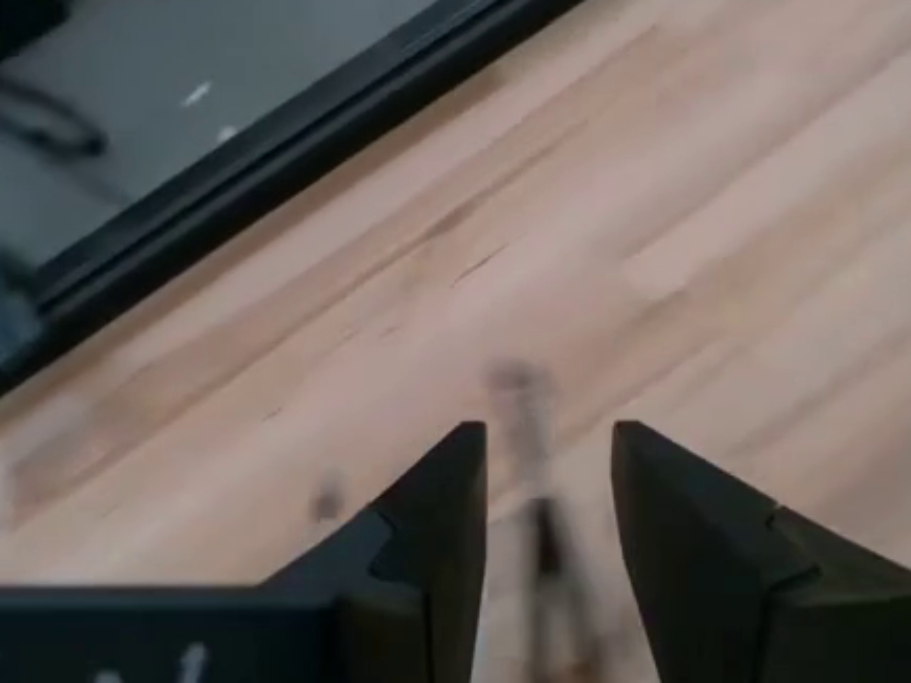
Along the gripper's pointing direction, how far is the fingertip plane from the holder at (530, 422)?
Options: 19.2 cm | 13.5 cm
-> 13.5 cm
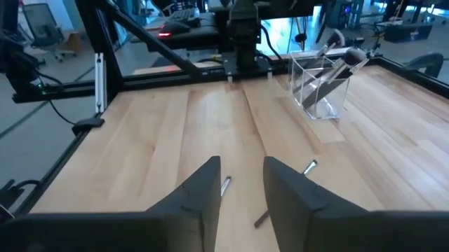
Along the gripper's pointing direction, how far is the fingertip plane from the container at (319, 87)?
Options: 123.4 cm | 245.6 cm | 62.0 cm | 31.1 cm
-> 31.1 cm
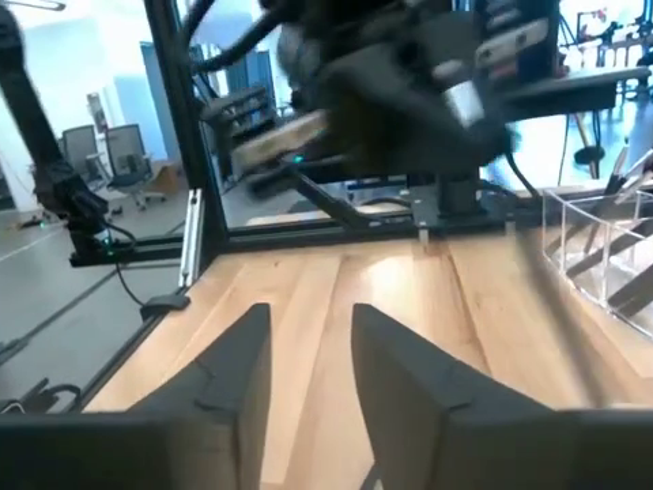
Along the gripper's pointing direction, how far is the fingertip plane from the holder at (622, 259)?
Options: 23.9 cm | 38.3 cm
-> 23.9 cm
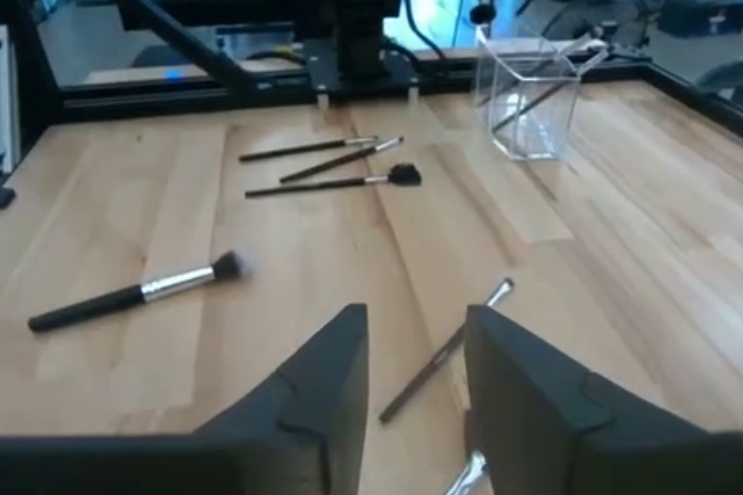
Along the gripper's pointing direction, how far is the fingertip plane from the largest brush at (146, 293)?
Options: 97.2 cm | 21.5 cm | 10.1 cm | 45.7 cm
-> 21.5 cm
